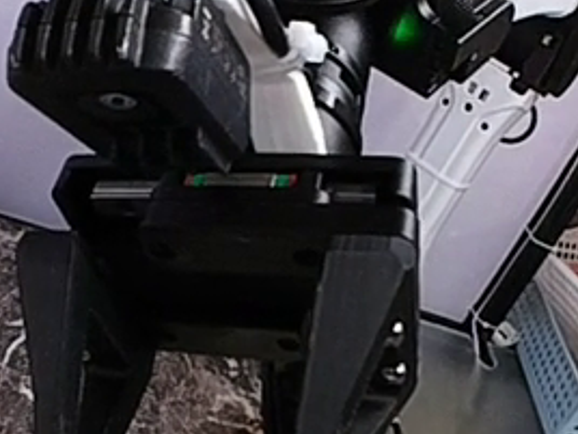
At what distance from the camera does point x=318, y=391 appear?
0.162 m.
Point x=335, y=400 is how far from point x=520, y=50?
0.399 m.
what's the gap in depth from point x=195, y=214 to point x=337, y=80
0.047 m.
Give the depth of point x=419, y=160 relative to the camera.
0.552 m.
